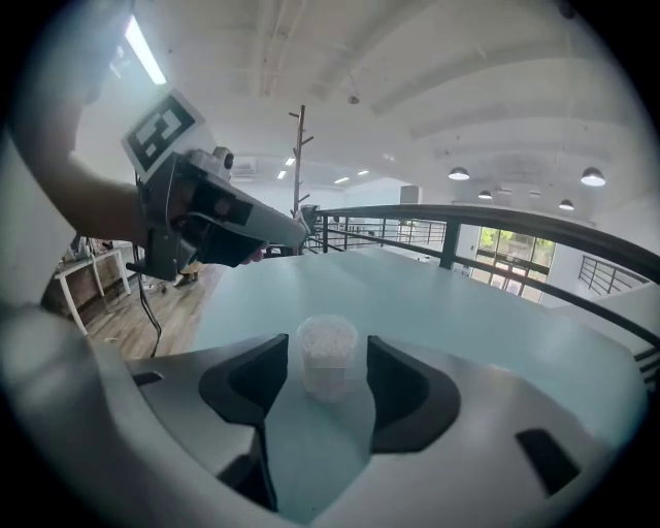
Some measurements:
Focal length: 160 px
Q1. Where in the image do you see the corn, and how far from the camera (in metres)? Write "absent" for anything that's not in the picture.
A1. absent

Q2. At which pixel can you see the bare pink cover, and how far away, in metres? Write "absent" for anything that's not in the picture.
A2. absent

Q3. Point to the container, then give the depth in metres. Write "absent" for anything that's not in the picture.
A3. (328, 366), 0.12 metres

